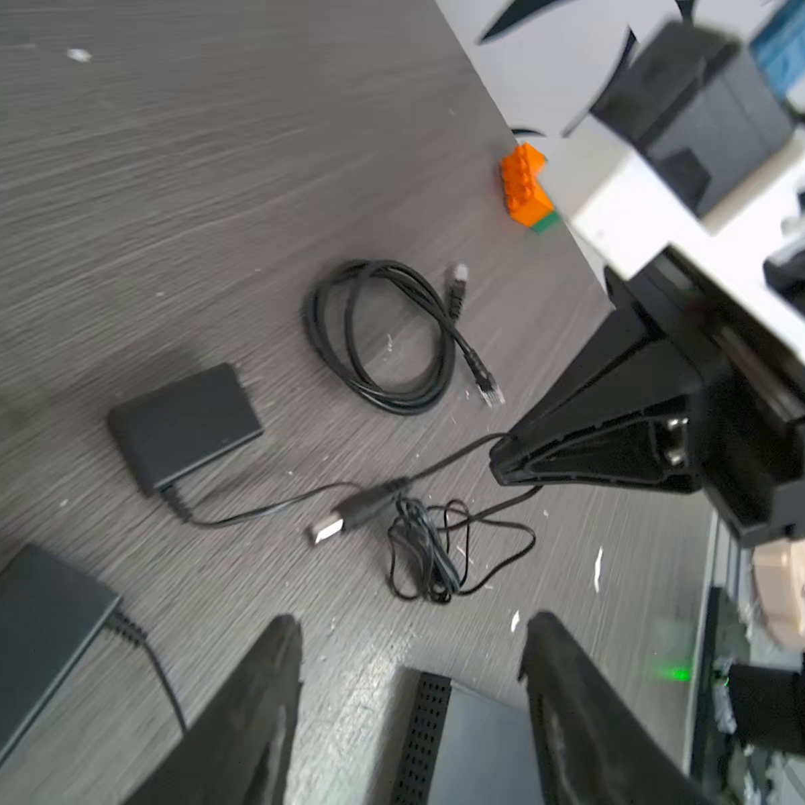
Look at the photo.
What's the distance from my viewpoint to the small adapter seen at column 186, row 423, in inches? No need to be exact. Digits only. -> 7
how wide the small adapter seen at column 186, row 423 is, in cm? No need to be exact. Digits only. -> 3
